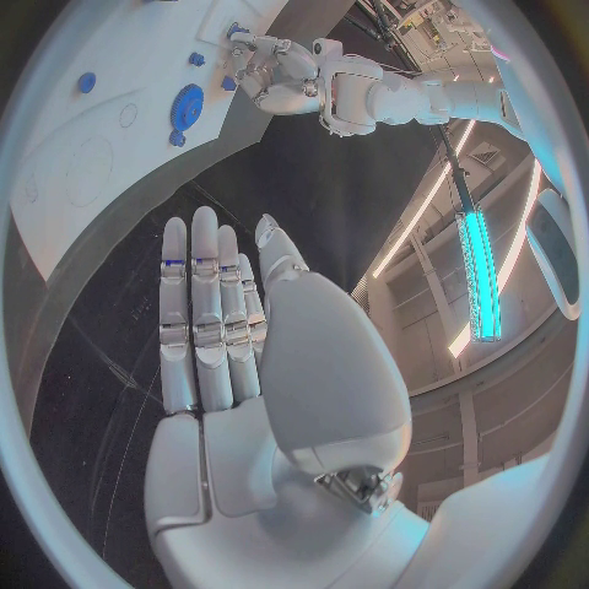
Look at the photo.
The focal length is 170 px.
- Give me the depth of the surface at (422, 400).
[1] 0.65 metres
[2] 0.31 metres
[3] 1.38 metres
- 3
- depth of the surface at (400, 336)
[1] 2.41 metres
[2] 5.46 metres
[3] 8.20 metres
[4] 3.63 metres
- 1
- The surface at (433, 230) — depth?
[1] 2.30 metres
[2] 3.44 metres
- 1
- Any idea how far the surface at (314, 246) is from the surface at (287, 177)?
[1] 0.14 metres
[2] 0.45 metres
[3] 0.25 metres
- 2
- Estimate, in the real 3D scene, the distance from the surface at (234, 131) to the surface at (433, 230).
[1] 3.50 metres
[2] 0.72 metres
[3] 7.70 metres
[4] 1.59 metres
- 1
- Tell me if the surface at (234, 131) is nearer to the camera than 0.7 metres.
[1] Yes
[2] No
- 1
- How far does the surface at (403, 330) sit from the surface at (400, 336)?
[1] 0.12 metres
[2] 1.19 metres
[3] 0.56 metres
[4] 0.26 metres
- 1
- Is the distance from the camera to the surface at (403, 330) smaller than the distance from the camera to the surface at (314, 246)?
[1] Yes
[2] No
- 2
